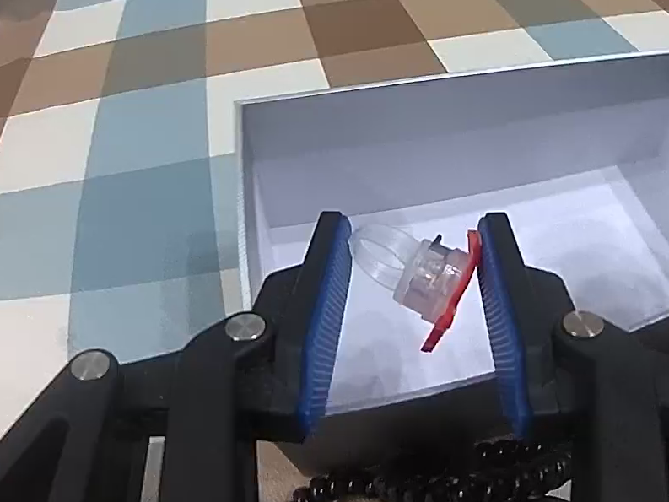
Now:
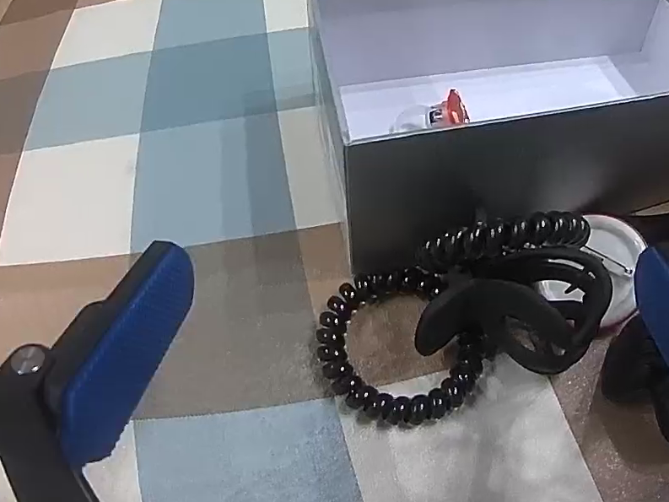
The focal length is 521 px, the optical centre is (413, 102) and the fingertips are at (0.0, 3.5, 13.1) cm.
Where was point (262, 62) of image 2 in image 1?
[204, 199]
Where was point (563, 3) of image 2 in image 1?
[565, 118]
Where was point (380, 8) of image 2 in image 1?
[332, 146]
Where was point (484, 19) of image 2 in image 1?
[463, 143]
